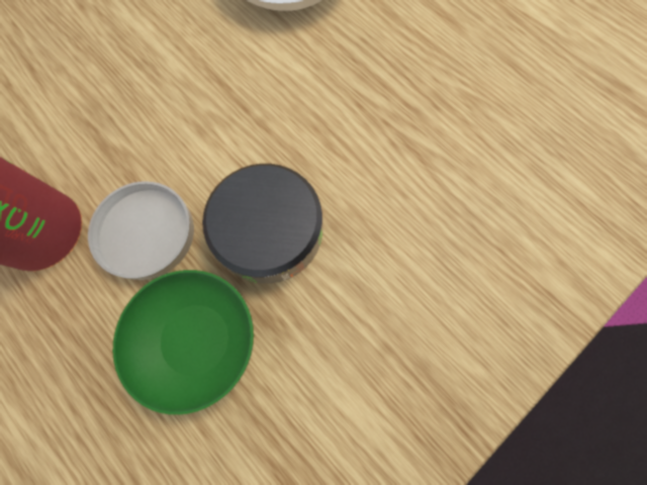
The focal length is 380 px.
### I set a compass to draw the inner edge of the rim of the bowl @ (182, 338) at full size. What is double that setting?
approximately 9.0 centimetres

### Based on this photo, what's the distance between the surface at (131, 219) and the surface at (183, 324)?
approximately 9.4 centimetres

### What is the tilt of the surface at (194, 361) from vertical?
approximately 90°

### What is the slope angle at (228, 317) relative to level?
approximately 25°

